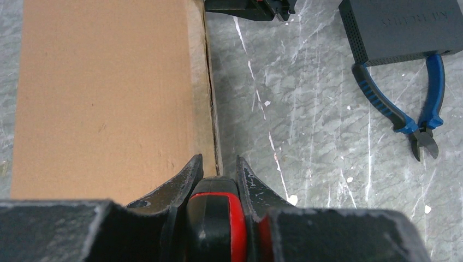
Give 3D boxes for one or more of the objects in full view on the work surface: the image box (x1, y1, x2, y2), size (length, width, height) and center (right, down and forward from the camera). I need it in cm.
1. blue cutting pliers: [352, 55, 445, 161], [13.5, 12.4, 2.2], [23.6, -3.1, 31.0] cm

